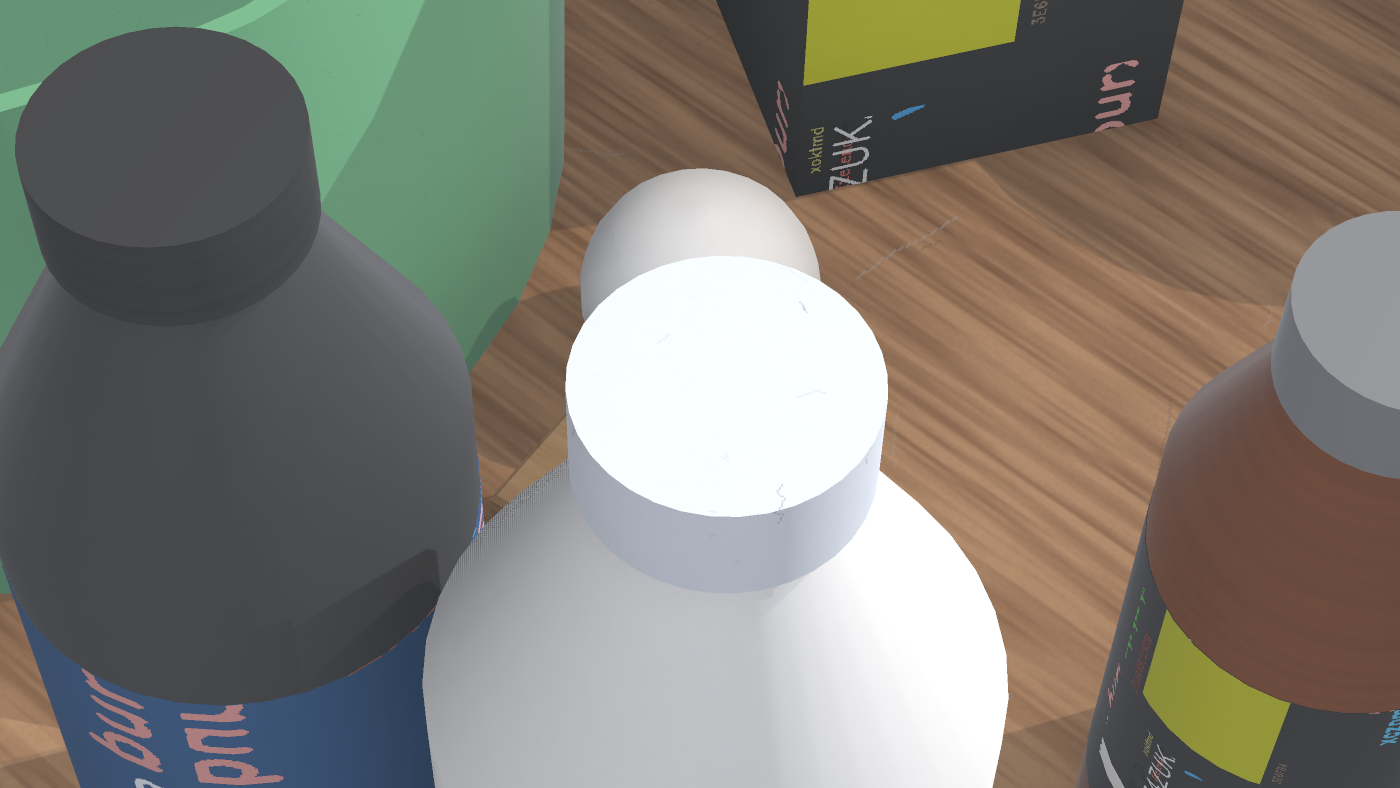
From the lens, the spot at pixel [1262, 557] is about 33.8 cm away.
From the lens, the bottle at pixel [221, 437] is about 29.8 cm away.
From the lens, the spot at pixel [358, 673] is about 32.6 cm away.
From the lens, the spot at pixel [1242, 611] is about 34.3 cm away.
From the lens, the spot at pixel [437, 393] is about 32.0 cm away.
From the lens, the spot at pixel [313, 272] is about 30.0 cm away.
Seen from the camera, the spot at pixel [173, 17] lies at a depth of 51.5 cm.
